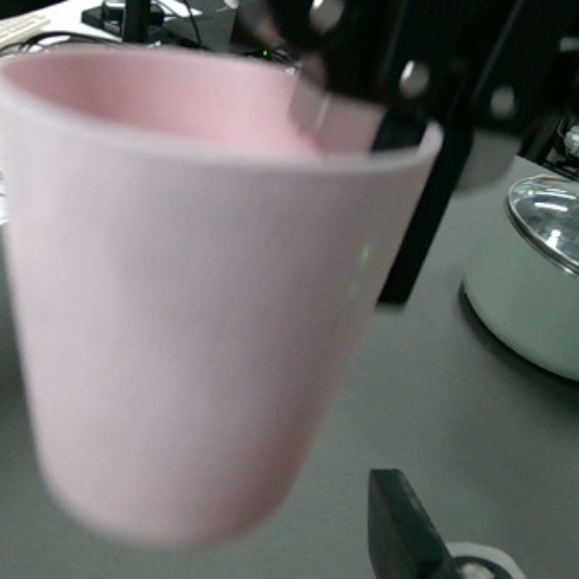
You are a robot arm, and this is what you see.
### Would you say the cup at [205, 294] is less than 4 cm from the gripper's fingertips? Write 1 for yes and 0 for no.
0

